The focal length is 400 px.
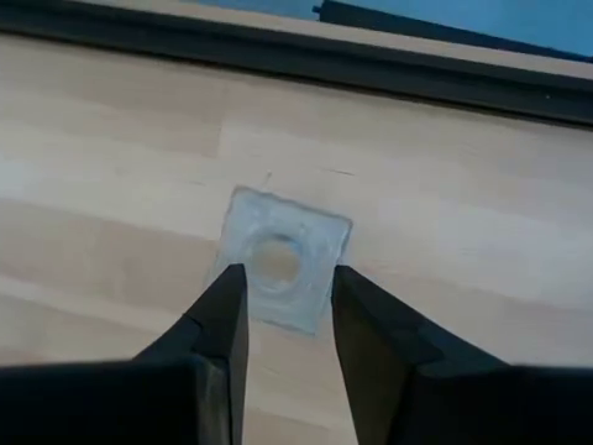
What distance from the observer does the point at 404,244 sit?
0.789ft

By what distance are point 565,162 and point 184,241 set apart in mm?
227

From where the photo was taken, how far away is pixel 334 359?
239 millimetres

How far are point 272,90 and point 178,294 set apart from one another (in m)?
0.14

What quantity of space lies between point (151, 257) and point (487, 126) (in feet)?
0.70

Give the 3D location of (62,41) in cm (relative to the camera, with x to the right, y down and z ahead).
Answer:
(-14.7, -11.4, 23.6)

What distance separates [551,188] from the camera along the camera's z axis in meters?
0.24

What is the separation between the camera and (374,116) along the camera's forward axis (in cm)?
24.1

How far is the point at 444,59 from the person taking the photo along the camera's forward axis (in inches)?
9.04

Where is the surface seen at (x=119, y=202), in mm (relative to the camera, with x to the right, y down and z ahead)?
(-109, -13, 237)

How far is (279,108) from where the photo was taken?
0.24 meters

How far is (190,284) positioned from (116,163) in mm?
87

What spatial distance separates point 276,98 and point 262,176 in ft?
0.16

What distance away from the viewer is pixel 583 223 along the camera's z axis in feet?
0.80

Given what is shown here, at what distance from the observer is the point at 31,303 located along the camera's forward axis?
0.772 ft

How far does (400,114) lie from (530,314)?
5.41 inches

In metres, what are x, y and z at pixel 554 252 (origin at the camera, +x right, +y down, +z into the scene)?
(0.147, 0.017, 0.243)

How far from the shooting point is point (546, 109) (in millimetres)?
236
